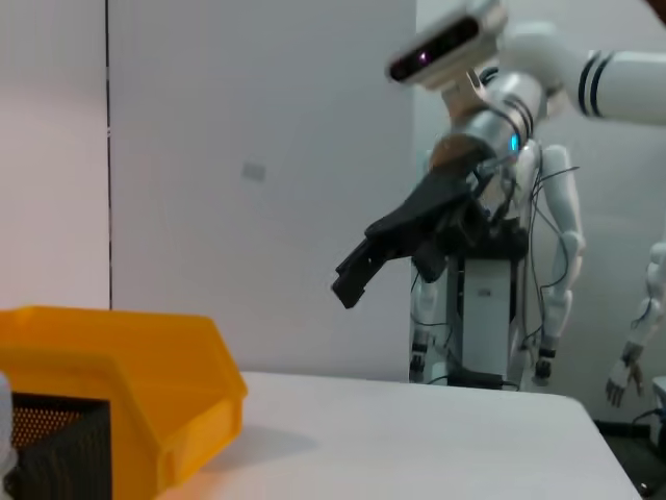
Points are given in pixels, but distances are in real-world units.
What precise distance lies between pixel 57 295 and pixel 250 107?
1.063ft

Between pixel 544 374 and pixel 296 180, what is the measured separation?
1733mm

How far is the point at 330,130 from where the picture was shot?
79.0 centimetres

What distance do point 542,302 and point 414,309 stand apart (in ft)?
1.487

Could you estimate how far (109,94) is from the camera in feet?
2.729

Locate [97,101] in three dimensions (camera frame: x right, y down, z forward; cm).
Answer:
(-29.0, -19.2, 81.0)

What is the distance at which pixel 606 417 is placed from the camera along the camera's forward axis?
2.661 metres

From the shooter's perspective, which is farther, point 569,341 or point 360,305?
point 569,341

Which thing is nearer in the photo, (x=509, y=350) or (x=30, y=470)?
(x=30, y=470)

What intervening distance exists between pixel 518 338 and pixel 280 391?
74.78 inches

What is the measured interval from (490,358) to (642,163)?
991mm

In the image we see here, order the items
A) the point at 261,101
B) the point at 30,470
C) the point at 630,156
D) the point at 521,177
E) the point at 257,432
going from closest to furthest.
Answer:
1. the point at 30,470
2. the point at 257,432
3. the point at 261,101
4. the point at 521,177
5. the point at 630,156

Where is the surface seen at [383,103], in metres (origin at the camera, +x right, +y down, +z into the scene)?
(0.070, -0.183, 0.779)

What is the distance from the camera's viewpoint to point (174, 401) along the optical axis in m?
0.526

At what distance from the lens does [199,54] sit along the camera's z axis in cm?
81.0

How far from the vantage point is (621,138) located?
2545 mm

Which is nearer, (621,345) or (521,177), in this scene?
(521,177)

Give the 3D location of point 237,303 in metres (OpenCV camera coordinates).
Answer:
(-0.115, 0.066, 0.822)

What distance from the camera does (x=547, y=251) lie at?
2391 mm

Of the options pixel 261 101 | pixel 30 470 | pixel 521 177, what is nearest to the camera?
pixel 30 470

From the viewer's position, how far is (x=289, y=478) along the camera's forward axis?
497mm

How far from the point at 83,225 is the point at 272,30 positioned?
336 mm

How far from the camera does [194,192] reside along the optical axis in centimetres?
82.2
